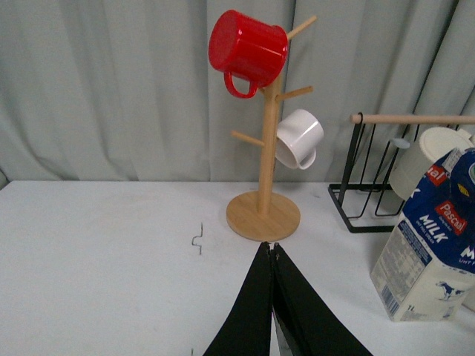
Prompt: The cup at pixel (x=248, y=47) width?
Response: Looks like 0.089 m.

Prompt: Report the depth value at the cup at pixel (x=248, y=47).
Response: The depth is 0.319 m.

